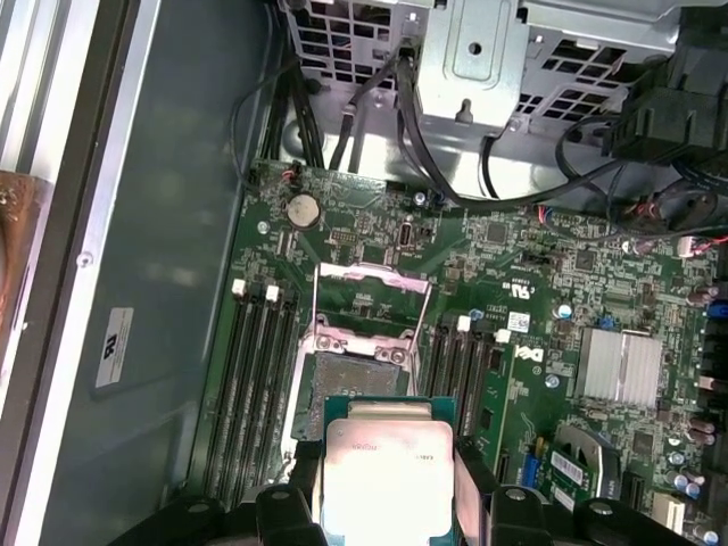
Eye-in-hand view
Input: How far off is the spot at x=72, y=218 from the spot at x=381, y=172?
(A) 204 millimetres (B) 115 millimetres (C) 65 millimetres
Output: A
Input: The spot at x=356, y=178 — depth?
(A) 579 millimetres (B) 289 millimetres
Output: B
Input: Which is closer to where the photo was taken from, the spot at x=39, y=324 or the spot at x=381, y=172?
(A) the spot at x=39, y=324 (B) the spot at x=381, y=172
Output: A
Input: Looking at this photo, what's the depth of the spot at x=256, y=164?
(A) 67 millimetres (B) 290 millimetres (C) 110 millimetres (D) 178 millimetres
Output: B
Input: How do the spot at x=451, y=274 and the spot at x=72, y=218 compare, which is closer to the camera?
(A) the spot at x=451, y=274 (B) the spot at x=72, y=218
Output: B
